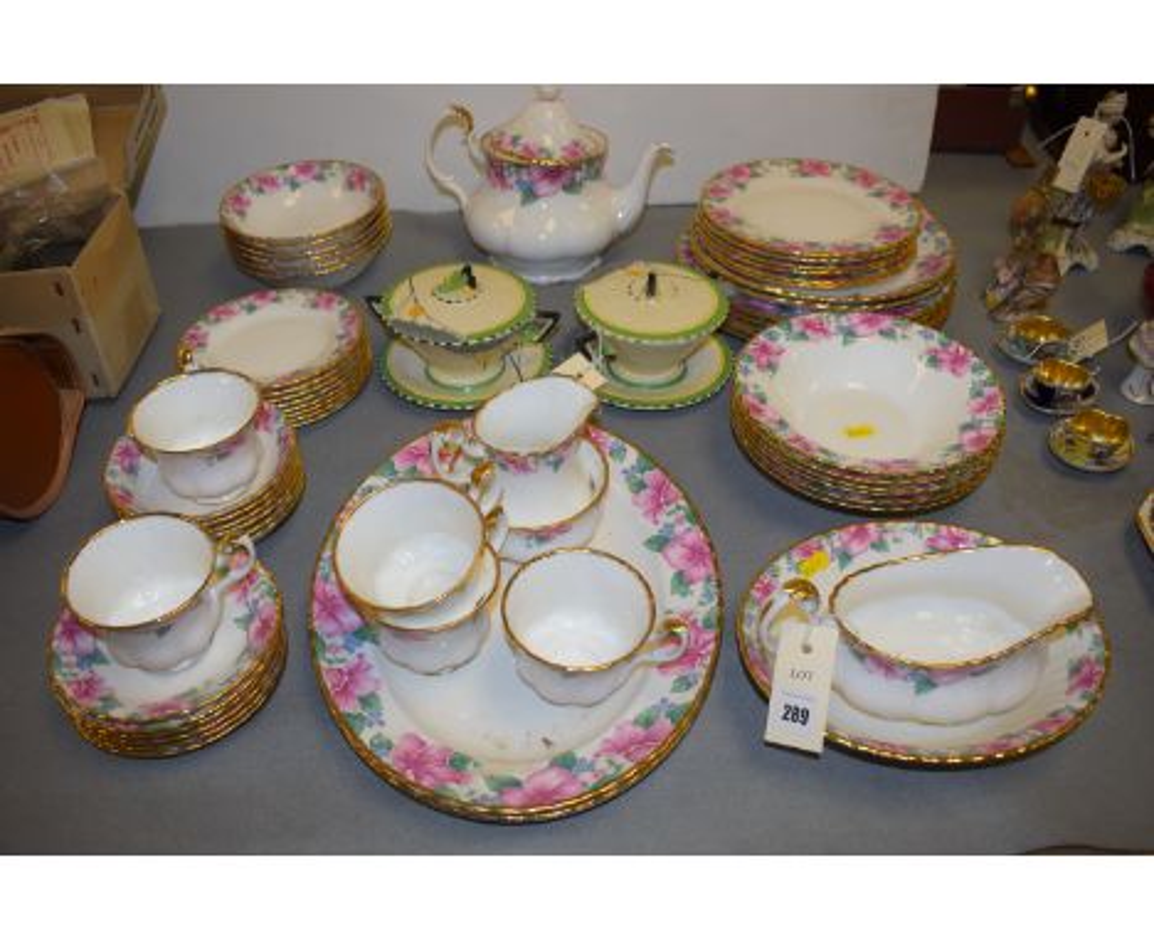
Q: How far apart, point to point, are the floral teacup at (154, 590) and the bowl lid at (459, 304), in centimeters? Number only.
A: 34.0
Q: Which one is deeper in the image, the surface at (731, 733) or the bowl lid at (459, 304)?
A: bowl lid at (459, 304)
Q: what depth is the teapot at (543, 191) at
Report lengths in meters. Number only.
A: 1.201
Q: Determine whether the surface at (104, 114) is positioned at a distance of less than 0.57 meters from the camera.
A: No.
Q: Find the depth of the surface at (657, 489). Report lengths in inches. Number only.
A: 39.6
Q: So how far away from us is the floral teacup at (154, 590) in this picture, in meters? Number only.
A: 0.944
